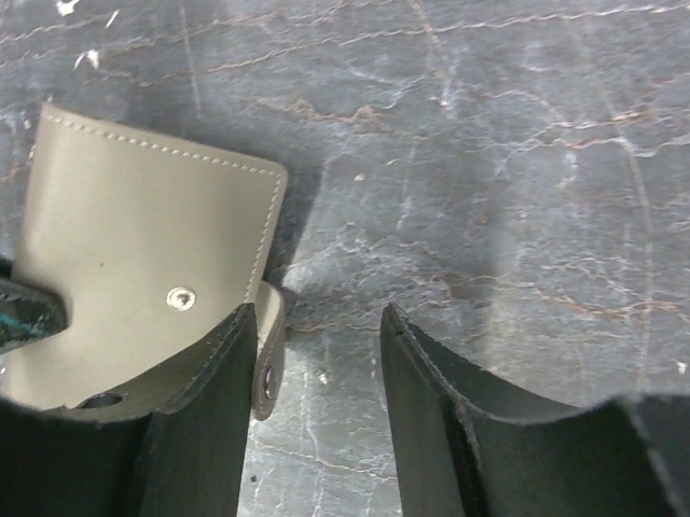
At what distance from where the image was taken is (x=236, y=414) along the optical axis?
11.0cm

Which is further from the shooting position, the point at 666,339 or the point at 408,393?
the point at 666,339

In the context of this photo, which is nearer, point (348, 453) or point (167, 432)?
point (167, 432)

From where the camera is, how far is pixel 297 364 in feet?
0.577

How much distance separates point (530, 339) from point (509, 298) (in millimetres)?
16

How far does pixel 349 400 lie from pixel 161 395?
0.349 ft

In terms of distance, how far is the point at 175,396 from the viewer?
75 millimetres

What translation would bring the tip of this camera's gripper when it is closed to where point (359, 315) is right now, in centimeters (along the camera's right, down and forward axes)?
(1.4, 0.3, 2.1)

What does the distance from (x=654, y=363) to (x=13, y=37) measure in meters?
0.277

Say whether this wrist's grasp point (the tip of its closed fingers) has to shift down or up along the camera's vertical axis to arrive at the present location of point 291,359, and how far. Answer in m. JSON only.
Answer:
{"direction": "down", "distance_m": 0.021}

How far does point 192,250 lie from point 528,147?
0.116 meters

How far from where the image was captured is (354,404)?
0.173 metres

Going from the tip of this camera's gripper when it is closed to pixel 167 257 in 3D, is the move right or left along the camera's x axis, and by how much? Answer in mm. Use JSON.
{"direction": "left", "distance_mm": 48}

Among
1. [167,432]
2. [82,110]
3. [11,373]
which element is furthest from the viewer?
[82,110]

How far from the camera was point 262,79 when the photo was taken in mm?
173

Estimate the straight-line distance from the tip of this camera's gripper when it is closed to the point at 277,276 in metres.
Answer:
0.033

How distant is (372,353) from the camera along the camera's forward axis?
17.0 centimetres

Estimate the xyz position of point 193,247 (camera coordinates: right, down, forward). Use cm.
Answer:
(-4.9, -0.4, 14.9)

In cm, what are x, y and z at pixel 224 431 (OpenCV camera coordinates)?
(-2.6, 3.7, 9.8)

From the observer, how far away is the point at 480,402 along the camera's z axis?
0.075m

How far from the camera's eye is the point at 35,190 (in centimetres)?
13.4

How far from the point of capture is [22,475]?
3.8cm

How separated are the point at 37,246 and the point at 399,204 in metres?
0.118

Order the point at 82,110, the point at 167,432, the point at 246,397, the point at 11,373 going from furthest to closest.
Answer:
the point at 82,110
the point at 11,373
the point at 246,397
the point at 167,432

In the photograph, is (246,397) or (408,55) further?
(408,55)

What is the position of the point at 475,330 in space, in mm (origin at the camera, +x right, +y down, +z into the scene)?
(45, 25, 163)

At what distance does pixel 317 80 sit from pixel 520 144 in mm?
74
